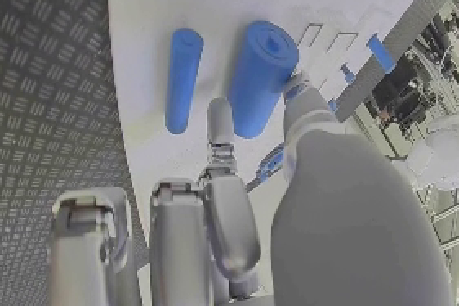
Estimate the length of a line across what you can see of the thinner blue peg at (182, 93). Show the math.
True span ≈ 5.0 cm
Edges: (179, 133), (188, 27)
Span in the image = sqrt((188 - 179)^2 + (133 - 27)^2) = 106 px
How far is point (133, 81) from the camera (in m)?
0.092
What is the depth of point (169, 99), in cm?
10.4
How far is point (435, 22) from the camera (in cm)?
54.2
